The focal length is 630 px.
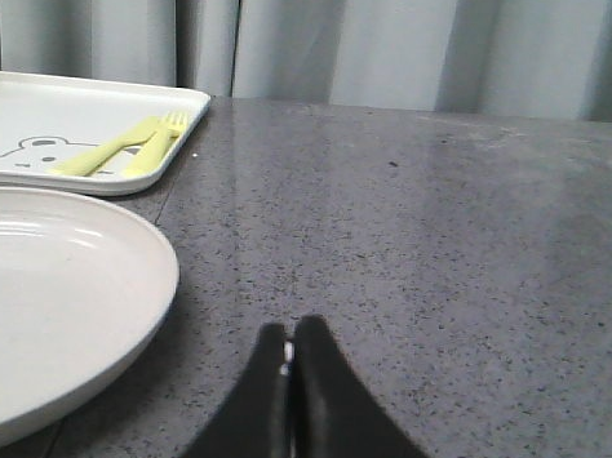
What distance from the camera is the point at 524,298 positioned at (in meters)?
0.344

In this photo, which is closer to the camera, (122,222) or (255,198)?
(122,222)

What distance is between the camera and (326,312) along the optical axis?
31.3 centimetres

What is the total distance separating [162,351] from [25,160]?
0.823ft

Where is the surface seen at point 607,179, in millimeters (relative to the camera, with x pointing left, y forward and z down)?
(-250, 539, -41)

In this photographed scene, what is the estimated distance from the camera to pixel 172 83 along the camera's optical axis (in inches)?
27.59

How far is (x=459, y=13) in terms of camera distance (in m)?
0.672

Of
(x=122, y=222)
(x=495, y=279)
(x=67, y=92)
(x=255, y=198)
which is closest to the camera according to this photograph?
(x=122, y=222)

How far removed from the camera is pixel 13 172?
15.84 inches

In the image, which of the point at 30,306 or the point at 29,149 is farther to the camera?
the point at 29,149

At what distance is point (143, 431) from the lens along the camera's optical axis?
23.1 cm

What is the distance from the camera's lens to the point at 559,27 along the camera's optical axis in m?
0.693

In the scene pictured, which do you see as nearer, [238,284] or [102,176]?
[238,284]

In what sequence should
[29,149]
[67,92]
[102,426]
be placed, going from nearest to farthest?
[102,426] < [29,149] < [67,92]

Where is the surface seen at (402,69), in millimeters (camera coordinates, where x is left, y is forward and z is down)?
(-107, 705, -179)

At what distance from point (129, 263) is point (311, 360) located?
0.235 metres

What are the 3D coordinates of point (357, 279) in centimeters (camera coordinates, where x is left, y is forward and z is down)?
(-2.7, 34.6, 2.7)

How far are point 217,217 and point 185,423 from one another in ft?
0.606

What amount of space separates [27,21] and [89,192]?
357 millimetres

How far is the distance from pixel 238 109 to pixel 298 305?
373 mm

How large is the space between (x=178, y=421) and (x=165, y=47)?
1.727 feet

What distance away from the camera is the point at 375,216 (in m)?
0.425

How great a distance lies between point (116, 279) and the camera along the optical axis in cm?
31.1
